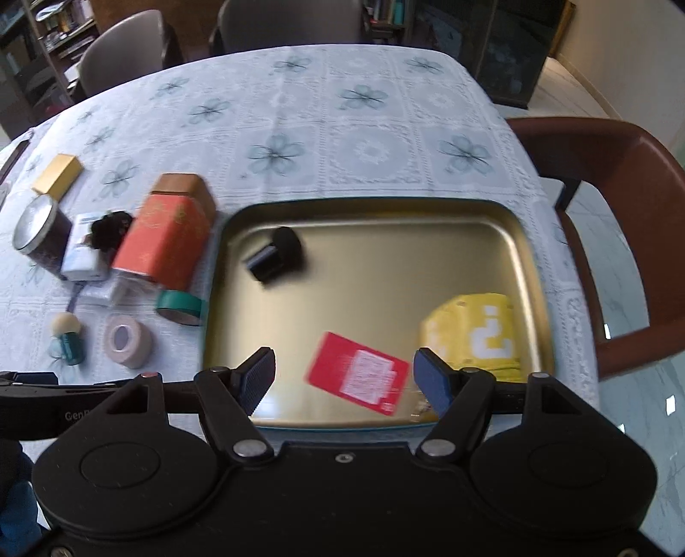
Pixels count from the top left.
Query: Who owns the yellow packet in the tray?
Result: I can't tell from the photo who owns the yellow packet.
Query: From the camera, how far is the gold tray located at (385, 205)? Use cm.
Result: I'd say 31 centimeters.
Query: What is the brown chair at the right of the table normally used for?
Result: It is normally used for sitting on.
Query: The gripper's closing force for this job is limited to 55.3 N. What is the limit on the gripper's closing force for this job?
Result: The closing force is limited to 55.3 N.
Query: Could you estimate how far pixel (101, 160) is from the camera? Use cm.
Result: About 40 centimeters.
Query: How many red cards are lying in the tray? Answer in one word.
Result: One
